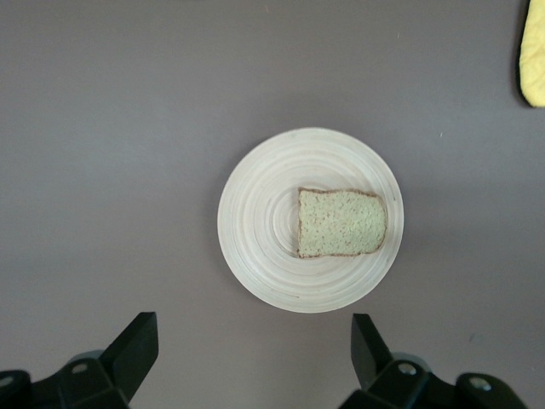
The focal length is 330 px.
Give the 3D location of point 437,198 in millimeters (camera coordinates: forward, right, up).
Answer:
(576, 284, 18)

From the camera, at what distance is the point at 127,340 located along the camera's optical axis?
12.3 centimetres

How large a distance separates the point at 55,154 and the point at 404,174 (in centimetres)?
58.8

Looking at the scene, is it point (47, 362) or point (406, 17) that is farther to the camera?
point (47, 362)

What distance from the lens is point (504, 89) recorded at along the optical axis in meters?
0.555

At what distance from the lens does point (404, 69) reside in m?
0.546

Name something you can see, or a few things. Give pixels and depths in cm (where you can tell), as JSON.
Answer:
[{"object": "oven mitt", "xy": [534, 51]}, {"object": "plate", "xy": [255, 230], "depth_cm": 55.5}, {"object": "bread slice", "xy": [341, 223], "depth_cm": 53.7}]

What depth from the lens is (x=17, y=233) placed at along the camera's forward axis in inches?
21.85

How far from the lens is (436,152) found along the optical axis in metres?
0.566

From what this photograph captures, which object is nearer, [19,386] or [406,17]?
[19,386]

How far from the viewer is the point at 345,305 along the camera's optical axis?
1.840 ft

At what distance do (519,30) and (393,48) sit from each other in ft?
0.695

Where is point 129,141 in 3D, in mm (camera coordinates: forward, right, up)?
(544, -242, 111)

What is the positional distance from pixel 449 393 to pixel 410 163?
1.701ft

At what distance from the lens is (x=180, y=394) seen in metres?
0.603

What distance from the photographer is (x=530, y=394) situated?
2.061ft

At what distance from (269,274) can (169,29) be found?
17.01 inches
